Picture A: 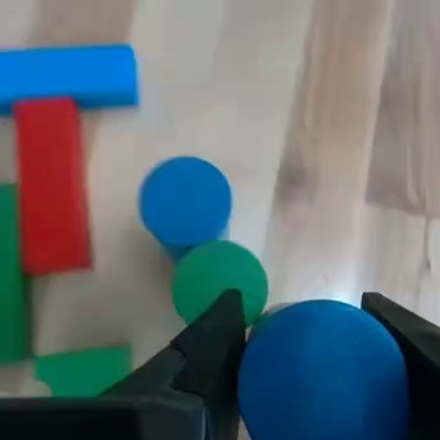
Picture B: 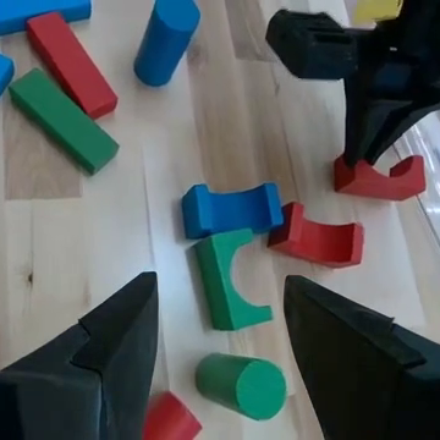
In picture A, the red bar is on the left.
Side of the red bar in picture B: left.
